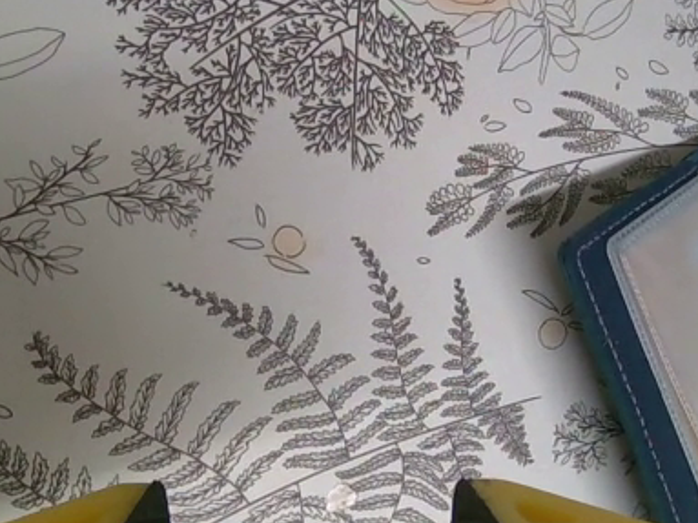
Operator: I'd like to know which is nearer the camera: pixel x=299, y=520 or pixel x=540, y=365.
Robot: pixel x=299, y=520
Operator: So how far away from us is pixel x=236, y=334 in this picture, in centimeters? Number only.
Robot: 15.1
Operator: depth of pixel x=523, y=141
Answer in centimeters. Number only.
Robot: 18.3
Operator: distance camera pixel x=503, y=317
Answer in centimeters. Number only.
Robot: 17.8
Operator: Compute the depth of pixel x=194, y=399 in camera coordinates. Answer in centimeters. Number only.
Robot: 14.7
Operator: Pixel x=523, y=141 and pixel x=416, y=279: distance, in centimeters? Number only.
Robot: 4.7
